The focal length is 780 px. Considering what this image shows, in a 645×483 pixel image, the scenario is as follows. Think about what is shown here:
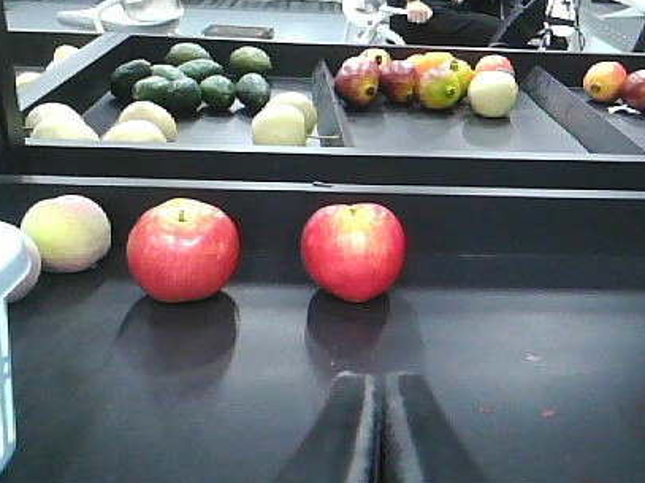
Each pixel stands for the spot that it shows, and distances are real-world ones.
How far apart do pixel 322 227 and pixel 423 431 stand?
0.630 metres

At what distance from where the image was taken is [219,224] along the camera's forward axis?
0.723 metres

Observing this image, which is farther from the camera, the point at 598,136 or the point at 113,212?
the point at 598,136

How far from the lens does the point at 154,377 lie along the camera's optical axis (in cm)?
62.7

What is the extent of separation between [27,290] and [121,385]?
6.72 inches

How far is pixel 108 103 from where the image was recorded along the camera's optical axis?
1342 millimetres

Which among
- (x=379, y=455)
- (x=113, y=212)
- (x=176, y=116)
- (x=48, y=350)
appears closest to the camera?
(x=379, y=455)

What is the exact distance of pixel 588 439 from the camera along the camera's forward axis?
55.6cm

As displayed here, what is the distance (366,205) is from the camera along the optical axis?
0.756 meters

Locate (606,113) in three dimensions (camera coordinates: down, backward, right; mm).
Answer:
(-237, -1419, 522)

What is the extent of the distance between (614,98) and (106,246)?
41.46 inches

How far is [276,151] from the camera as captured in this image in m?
0.929

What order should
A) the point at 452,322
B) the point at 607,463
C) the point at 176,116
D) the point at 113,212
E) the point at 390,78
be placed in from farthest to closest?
the point at 390,78 > the point at 176,116 > the point at 113,212 > the point at 452,322 > the point at 607,463

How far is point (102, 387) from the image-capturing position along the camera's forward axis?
61.5cm

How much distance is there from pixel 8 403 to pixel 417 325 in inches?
13.58

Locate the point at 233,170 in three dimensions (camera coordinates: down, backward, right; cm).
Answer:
(-8.4, -93.1, -10.4)

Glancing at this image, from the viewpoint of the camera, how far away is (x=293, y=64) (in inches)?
63.20

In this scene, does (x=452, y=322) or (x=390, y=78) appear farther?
(x=390, y=78)

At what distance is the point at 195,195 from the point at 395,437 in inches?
29.29

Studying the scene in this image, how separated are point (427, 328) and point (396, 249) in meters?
0.080

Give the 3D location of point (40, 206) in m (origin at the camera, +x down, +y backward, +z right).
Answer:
(-0.033, -0.775, -0.268)

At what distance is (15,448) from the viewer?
52.8 cm

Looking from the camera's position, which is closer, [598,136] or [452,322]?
[452,322]
